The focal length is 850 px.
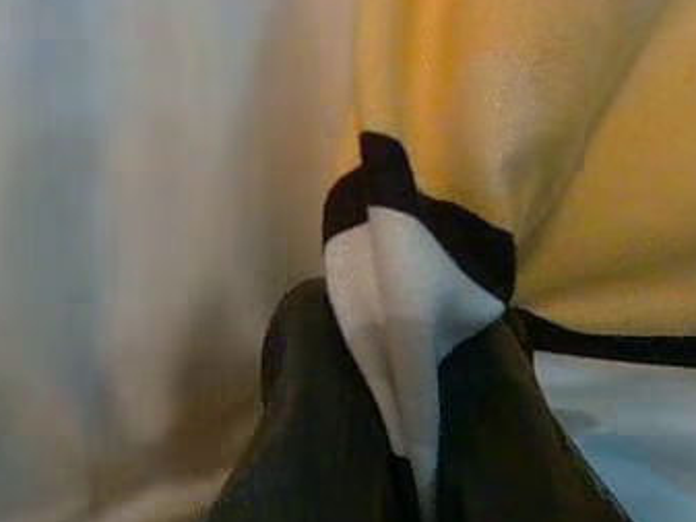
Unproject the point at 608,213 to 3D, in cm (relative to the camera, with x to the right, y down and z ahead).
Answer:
(2.7, -0.5, 8.8)

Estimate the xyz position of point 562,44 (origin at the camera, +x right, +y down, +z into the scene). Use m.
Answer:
(0.019, -0.019, 0.074)

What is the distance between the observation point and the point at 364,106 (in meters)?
0.072

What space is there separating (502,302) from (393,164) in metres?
0.015

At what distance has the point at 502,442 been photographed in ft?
0.210

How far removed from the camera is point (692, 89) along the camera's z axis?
84 mm

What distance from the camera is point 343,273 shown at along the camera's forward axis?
7.0cm

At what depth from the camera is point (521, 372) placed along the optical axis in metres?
0.070

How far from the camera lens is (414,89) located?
0.239ft

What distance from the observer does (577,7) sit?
74 millimetres

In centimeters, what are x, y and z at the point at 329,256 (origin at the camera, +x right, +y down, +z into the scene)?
(-0.2, 0.0, 7.1)

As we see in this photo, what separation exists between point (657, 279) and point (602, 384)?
13mm

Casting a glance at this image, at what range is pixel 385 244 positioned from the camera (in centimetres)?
6.9

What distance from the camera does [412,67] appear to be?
73 mm

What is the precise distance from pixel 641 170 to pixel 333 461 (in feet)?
0.150
